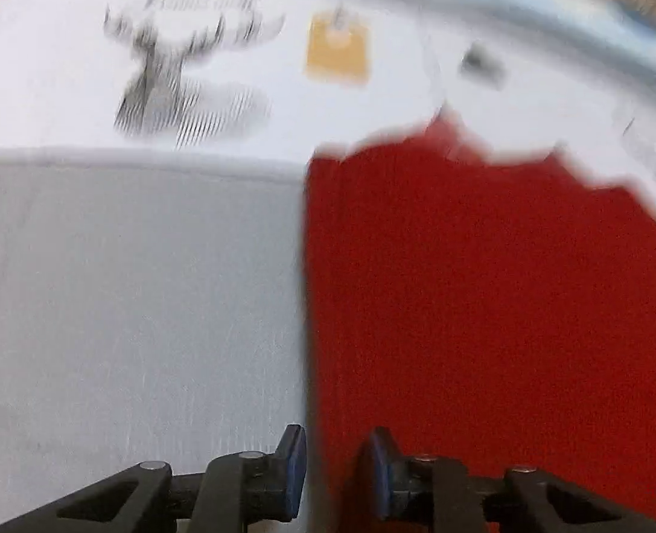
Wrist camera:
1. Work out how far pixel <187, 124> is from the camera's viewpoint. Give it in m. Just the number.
0.336
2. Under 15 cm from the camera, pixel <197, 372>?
No.
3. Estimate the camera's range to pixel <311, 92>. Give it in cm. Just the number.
38.2
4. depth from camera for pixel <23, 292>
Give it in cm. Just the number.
24.4
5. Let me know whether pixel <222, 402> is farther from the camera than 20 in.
No.
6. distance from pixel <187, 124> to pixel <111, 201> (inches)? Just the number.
3.6
